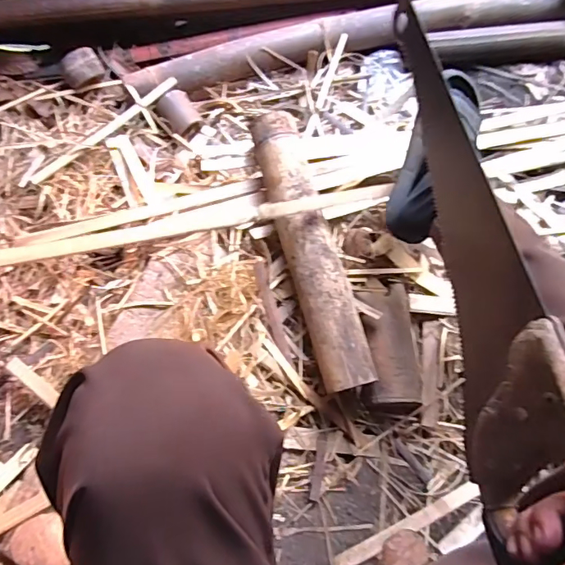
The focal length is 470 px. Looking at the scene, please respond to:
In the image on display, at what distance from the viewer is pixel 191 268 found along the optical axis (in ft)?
2.44

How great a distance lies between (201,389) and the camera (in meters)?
0.22

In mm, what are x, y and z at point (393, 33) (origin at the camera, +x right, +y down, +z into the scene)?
(225, -524, 1040)

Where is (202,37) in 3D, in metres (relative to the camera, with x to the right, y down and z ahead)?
(-0.178, -0.533, 1.020)

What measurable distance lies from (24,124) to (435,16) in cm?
89.8

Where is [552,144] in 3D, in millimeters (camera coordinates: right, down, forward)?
(497, -258, 963)

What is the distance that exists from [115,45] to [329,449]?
3.005ft

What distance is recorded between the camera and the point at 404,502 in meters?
0.71

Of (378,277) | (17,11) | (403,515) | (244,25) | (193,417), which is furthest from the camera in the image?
(244,25)

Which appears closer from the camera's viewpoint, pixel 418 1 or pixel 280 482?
pixel 280 482

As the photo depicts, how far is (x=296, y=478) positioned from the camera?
0.70m

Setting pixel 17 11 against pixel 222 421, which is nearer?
pixel 222 421

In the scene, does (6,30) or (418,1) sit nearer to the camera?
(6,30)

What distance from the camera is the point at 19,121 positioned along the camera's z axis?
89.3 centimetres

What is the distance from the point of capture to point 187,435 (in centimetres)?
20.9

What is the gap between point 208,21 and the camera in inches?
40.01

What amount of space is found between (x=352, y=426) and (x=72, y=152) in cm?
69.1

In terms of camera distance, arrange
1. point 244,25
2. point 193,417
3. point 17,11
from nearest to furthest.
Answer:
point 193,417 < point 17,11 < point 244,25

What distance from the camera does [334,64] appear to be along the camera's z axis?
100.6cm

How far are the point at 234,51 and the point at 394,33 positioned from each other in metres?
0.34

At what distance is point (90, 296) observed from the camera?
741 millimetres

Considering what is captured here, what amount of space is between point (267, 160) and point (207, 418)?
584 millimetres

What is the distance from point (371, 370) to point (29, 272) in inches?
22.99
